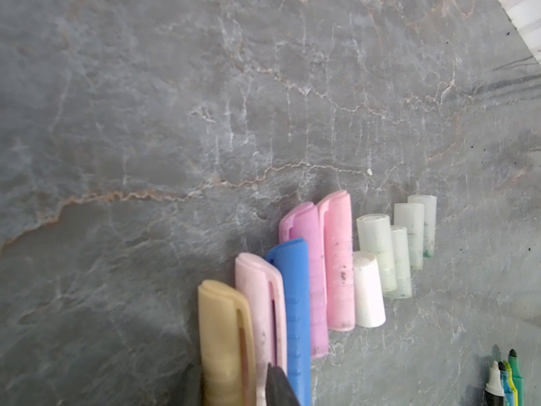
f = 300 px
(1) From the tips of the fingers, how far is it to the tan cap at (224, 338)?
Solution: 1.4 centimetres.
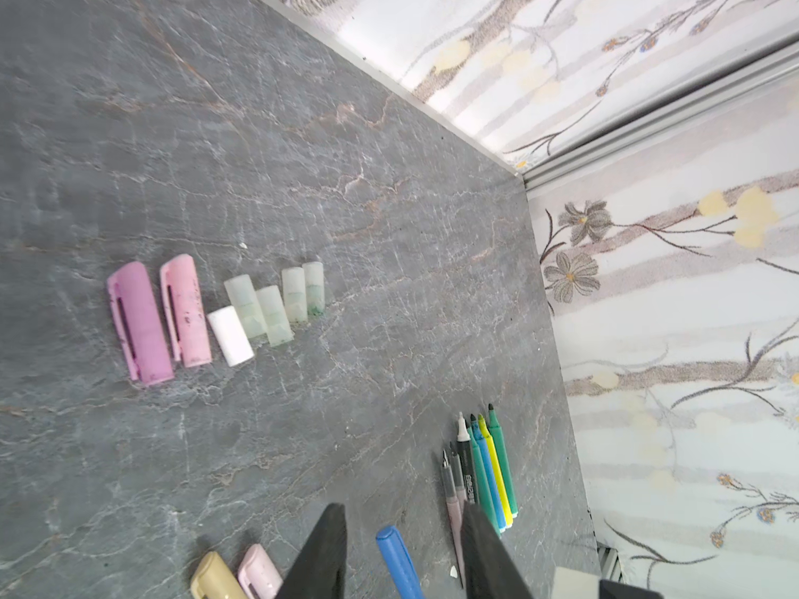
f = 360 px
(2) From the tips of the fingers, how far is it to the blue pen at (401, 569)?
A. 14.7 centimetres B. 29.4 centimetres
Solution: A
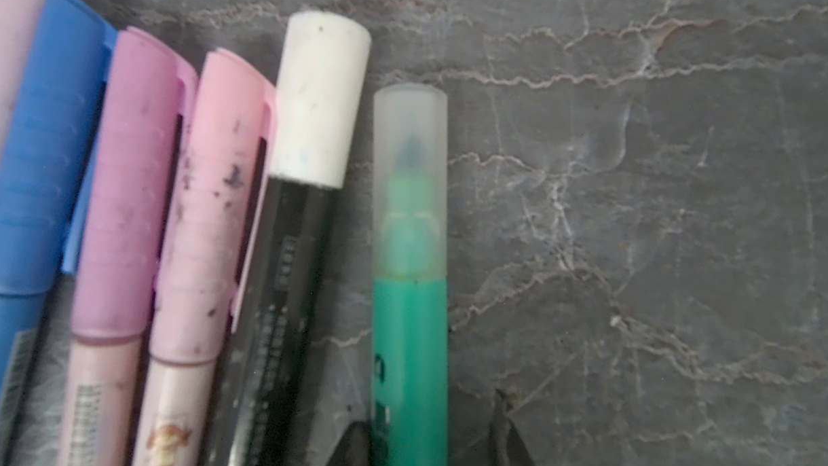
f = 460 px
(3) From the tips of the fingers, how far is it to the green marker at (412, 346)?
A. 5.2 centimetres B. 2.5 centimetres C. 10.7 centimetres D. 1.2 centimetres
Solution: B
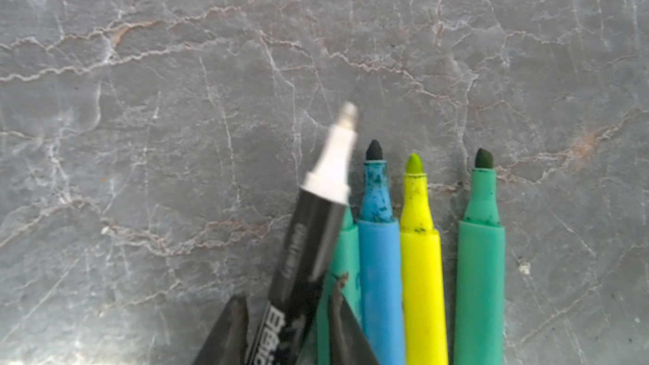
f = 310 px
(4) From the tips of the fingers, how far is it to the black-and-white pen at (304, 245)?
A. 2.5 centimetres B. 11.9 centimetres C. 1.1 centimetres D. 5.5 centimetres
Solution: A
